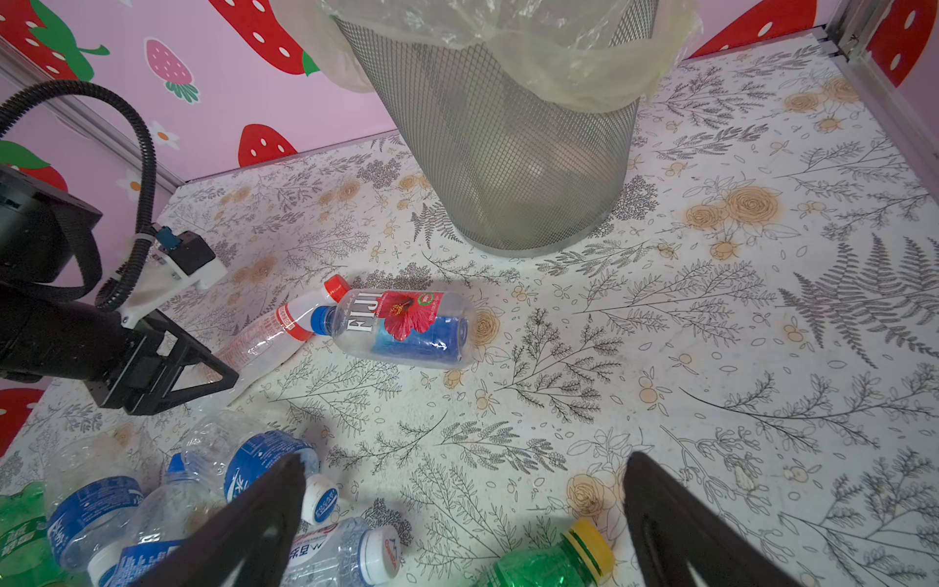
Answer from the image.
Is the statement 'the green bottle at (578, 561) is to the right of the gripper, as the camera sees it' true or false?
true
If only the right half of the picture were blacked out, would the white-capped bottle at (230, 451) be mostly blacked out too?
no
If a cursor that belongs on the white-capped bottle at (230, 451) sat on the green bottle at (578, 561) instead, which way would it be off, right or left?
right
Plotting raw top-origin pixel (x, y) centers on a standard y-up chart, which point sits nearer the chart's bottom, the white-capped bottle at (230, 451) or the green bottle at (578, 561)?
the white-capped bottle
If the screen darkens row by row starting at the bottom, which of the green bottle at (578, 561) or the white-capped bottle at (230, 451) goes dark first?
the green bottle
